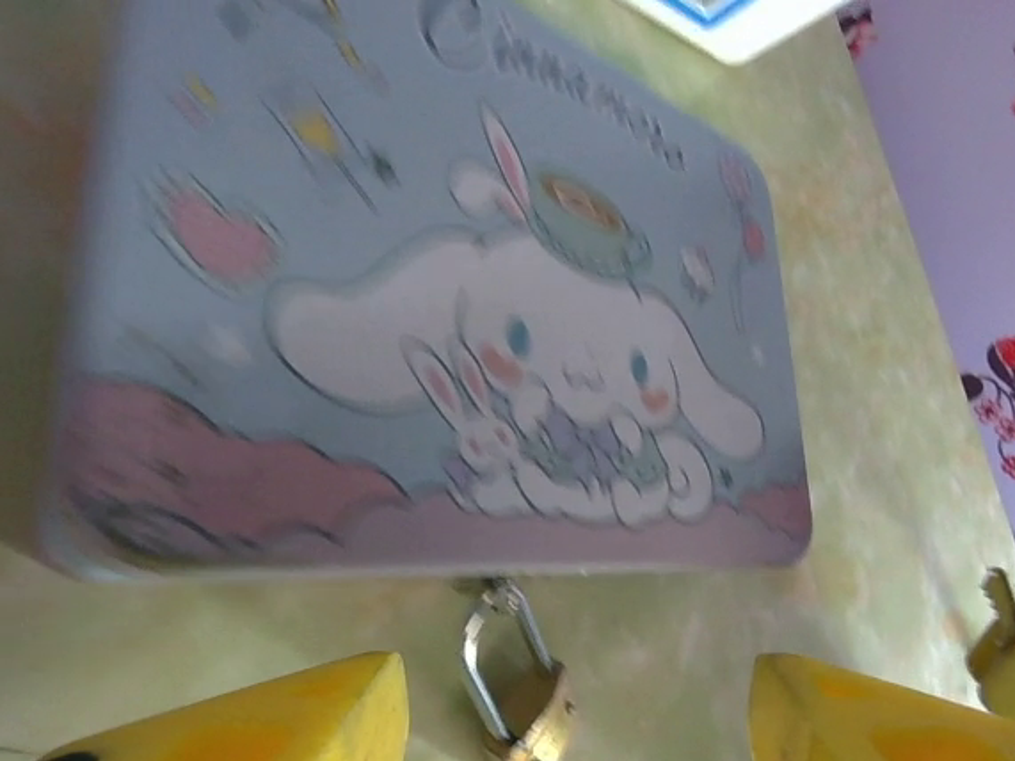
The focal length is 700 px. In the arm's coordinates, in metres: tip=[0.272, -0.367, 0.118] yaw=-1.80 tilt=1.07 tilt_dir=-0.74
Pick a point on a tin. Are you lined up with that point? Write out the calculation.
Tin: at (429, 303)
Spot straight below the gripper: (292, 656)
Error right in the image ≈ -0.013 m (measured in the arm's xy plane; from this camera angle, the point appears right of the landing spot)
Error up in the image ≈ 0.060 m
Image right, in the arm's axes = (cos(yaw), sin(yaw)) = (cos(-1.80), sin(-1.80)) = (-0.227, -0.974)
Image up, in the arm's axes = (-sin(yaw), cos(yaw)) = (0.974, -0.227)
Move = error right × image right + error up × image up = -0.013 × (-0.227, -0.974) + 0.060 × (0.974, -0.227) = (0.061, -0.001) m
New position = tip + move = (0.272, -0.367) + (0.061, -0.001) = (0.333, -0.368) m
Distance to move = √(0.061² + (-0.001)²) = 0.061 m
Lined up (within 0.02 m)? 0.061 ≥ 0.02, so no
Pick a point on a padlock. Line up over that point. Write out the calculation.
Padlock: at (518, 706)
Spot straight below the gripper: (292, 656)
Error right in the image ≈ 0.057 m
Error up in the image ≈ -0.011 m
Image right, in the arm's axes = (cos(yaw), sin(yaw)) = (cos(-1.80), sin(-1.80)) = (-0.227, -0.974)
Image up, in the arm's axes = (-sin(yaw), cos(yaw)) = (0.974, -0.227)
Move = error right × image right + error up × image up = 0.057 × (-0.227, -0.974) + (-0.011) × (0.974, -0.227) = (-0.024, -0.053) m
New position = tip + move = (0.272, -0.367) + (-0.024, -0.053) = (0.248, -0.420) m
Distance to move = √((-0.024)² + (-0.053)²) = 0.058 m
Already lined up (within 0.02 m)? 0.058 ≥ 0.02, so no
